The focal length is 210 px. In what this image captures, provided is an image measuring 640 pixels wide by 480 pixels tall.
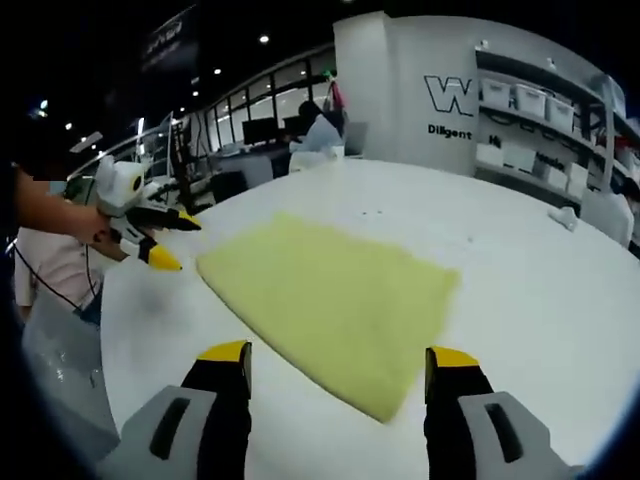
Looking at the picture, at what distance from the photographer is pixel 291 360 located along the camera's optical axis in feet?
0.61

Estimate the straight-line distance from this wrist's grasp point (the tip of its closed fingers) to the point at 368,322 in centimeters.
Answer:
9.3

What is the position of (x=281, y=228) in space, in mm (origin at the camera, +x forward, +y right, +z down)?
(413, -100, -43)

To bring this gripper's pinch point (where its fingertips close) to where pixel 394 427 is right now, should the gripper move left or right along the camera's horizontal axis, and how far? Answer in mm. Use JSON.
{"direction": "right", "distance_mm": 40}

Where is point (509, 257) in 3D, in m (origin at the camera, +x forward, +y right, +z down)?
(0.284, 0.322, 0.013)

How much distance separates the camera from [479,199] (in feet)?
1.69

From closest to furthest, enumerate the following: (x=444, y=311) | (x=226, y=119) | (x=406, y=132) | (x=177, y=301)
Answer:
(x=444, y=311) < (x=177, y=301) < (x=406, y=132) < (x=226, y=119)

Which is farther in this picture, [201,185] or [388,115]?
[201,185]

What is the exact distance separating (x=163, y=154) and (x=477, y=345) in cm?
92.1

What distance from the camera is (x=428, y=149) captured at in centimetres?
211.2

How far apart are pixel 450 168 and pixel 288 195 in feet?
7.36

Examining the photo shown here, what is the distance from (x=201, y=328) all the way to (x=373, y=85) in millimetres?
2653

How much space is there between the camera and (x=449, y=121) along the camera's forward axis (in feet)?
5.86

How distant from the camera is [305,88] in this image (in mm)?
3058

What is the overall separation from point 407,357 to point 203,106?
7.41 m

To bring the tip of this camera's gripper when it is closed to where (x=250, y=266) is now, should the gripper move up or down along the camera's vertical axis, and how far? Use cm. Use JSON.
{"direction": "up", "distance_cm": 3.0}

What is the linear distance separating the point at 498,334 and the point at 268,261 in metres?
0.34

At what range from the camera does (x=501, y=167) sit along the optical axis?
1262 millimetres

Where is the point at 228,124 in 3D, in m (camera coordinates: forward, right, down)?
(4.706, -2.921, -3.565)

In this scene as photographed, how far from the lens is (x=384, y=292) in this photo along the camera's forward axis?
9.79 inches

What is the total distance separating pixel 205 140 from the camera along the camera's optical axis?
201.97 inches

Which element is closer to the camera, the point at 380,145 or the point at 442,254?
the point at 442,254

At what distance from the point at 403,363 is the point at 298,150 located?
2.11m

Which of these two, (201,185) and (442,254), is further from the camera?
(201,185)

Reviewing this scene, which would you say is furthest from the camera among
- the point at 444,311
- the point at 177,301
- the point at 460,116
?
the point at 460,116

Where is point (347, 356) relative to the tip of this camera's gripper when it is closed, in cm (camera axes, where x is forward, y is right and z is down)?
(5.6, 0.4, 4.6)

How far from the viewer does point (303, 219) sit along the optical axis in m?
0.45
